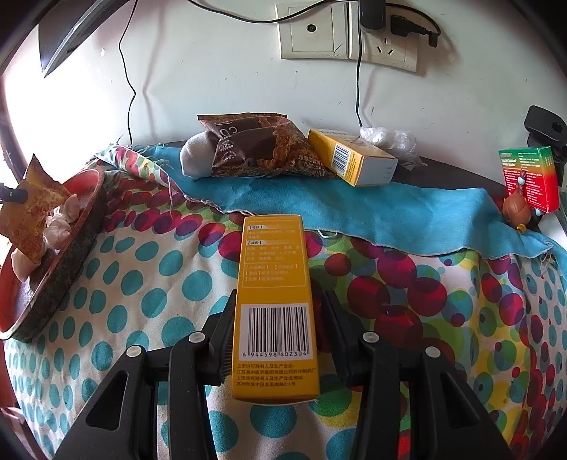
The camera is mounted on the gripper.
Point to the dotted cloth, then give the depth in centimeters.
(141, 283), 13.5 cm

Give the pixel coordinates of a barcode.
(276, 332)

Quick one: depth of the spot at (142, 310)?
Roughly 12.1 cm.

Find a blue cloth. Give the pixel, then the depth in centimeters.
(354, 201), 17.1 cm

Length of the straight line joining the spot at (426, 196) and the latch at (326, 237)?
I don't see the latch anywhere in the frame.

